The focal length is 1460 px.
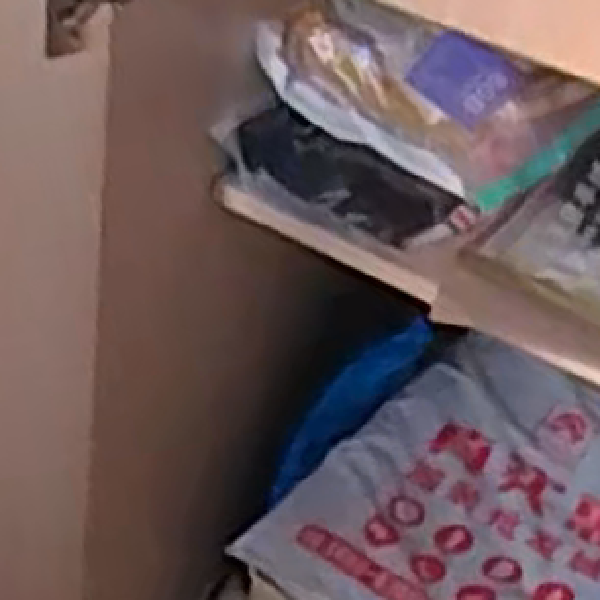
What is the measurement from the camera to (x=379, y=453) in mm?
1070

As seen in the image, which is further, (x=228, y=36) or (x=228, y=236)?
(x=228, y=236)

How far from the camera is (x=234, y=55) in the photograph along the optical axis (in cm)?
91.5

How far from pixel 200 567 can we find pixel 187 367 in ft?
0.638

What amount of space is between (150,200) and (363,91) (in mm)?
172

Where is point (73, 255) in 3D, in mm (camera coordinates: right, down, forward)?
(-126, -25, 807)

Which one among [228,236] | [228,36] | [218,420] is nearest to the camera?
[228,36]

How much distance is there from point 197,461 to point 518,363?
26.7cm

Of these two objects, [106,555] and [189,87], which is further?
[106,555]

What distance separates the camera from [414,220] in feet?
2.951

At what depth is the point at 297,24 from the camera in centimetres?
91.1

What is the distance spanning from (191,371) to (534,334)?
0.333 m

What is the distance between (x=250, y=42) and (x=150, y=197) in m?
0.149

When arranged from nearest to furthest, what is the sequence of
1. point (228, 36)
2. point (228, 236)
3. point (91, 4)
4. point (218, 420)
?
1. point (91, 4)
2. point (228, 36)
3. point (228, 236)
4. point (218, 420)

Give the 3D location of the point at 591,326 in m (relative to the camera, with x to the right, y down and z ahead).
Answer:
(0.170, 0.016, 0.875)

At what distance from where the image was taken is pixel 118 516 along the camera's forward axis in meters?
1.185

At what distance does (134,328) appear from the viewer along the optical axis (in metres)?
1.092

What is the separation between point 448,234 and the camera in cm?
90.0

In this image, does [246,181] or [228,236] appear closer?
[246,181]

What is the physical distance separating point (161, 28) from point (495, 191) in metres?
0.219

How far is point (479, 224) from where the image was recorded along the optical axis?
90.5 cm

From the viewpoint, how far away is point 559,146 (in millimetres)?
884

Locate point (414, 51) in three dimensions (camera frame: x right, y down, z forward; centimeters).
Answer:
(7.0, -15.3, 92.3)
